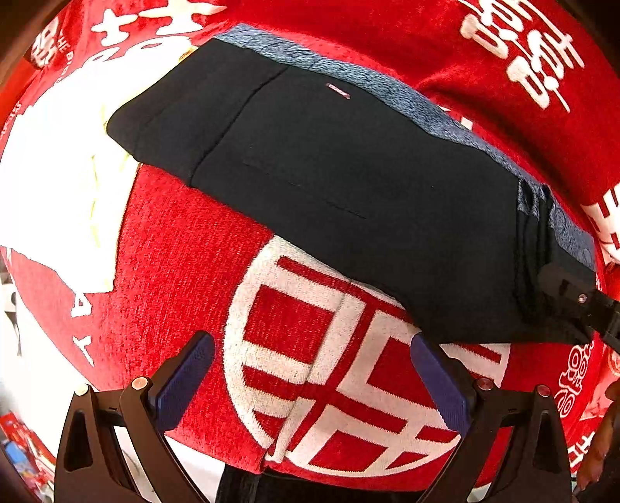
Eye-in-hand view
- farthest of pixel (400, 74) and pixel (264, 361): pixel (400, 74)
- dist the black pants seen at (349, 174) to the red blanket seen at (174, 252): 14.2 centimetres
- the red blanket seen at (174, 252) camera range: 15.6 centimetres
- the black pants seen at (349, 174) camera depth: 16.5 centimetres
